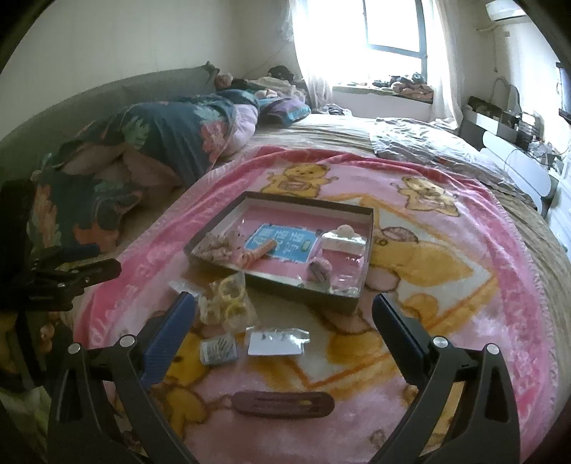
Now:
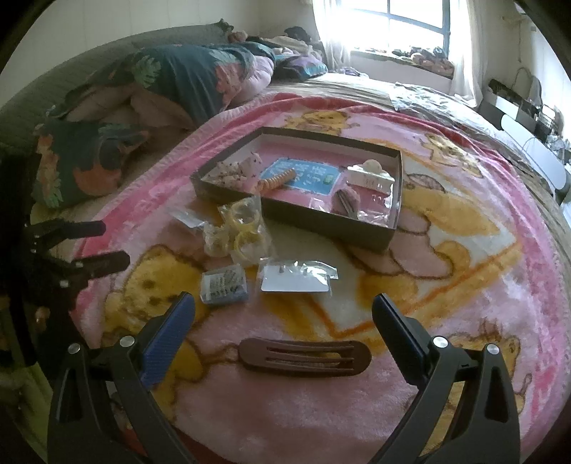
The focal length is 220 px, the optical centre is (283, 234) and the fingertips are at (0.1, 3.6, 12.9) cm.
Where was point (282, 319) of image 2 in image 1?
[265, 375]
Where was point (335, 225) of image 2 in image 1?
[309, 296]
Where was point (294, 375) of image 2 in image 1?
[276, 417]
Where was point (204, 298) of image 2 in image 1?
[203, 360]
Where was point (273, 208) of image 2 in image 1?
[256, 282]
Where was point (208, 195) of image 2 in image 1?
[200, 266]
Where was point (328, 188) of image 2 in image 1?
[305, 255]
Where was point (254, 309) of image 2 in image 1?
[243, 368]
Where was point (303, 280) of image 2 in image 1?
[281, 345]
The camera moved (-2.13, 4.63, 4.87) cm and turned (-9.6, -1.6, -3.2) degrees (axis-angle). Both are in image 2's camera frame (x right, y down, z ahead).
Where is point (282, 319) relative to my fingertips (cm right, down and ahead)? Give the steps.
In image 1: (265, 375)
Lens distortion: too large to triangulate
Depth by eye ≈ 19.3 cm
Right of the camera ≈ -0.1 cm
Down from the camera ≈ 7.9 cm
From the fingertips = (right, down, depth) - fingertips = (-0.1, 7.9, 19.3) - (0.1, 3.6, 12.9) = (-0.2, 4.3, 6.4) cm
If I closed now, would that point be between the fingertips? no
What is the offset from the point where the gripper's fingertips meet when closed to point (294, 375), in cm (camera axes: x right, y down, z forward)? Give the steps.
In image 1: (276, 417)
Lens distortion: too large to triangulate
Depth by eye ≈ 15.7 cm
Right of the camera ≈ 0.9 cm
Down from the camera ≈ 11.8 cm
From the fingertips = (right, down, depth) - fingertips = (0.9, 11.8, 15.7) - (0.1, 3.6, 12.9) = (0.8, 8.2, 2.8) cm
If I closed now, would that point be between the fingertips? no
